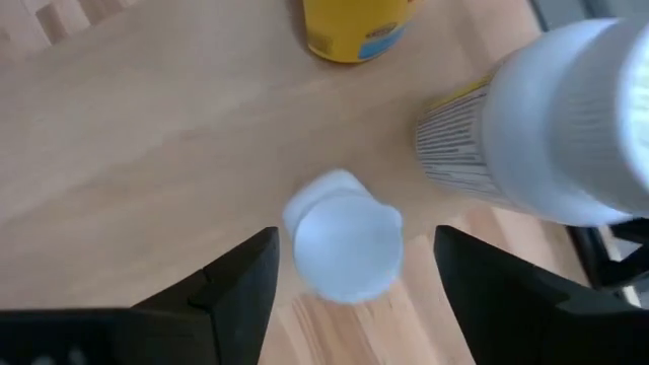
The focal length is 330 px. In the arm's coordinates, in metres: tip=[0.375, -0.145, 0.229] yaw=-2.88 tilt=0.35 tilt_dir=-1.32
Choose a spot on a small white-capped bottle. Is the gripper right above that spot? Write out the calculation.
Small white-capped bottle: pixel (345, 243)
Going straight down, the gripper lands at: (361, 237)
Error right in the picture ≈ -0.006 m
Error up in the picture ≈ -0.003 m
Picture right, in the arm's axes = (cos(yaw), sin(yaw)) = (cos(-2.88), sin(-2.88)) = (-0.966, -0.259)
Picture up, in the arm's axes = (-sin(yaw), cos(yaw)) = (0.259, -0.966)
Move = error right × picture right + error up × picture up = -0.006 × (-0.966, -0.259) + (-0.003) × (0.259, -0.966) = (0.005, 0.004) m
Target = tip + move = (0.375, -0.145) + (0.005, 0.004) = (0.380, -0.141) m
Distance to move = √(0.005² + 0.004²) = 0.006 m
Lined up (within 0.02 m)? 0.006 < 0.02, so yes
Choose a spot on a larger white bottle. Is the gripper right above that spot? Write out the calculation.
Larger white bottle: pixel (568, 122)
Going straight down, the gripper lands at: (361, 237)
Error right in the picture ≈ 0.049 m
Error up in the picture ≈ 0.033 m
Picture right, in the arm's axes = (cos(yaw), sin(yaw)) = (cos(-2.88), sin(-2.88)) = (-0.966, -0.259)
Picture up, in the arm's axes = (-sin(yaw), cos(yaw)) = (0.259, -0.966)
Move = error right × picture right + error up × picture up = 0.049 × (-0.966, -0.259) + 0.033 × (0.259, -0.966) = (-0.039, -0.045) m
Target = tip + move = (0.375, -0.145) + (-0.039, -0.045) = (0.336, -0.190) m
Distance to move = √((-0.039)² + (-0.045)²) = 0.060 m
Lined up (within 0.02 m)? 0.060 ≥ 0.02, so no
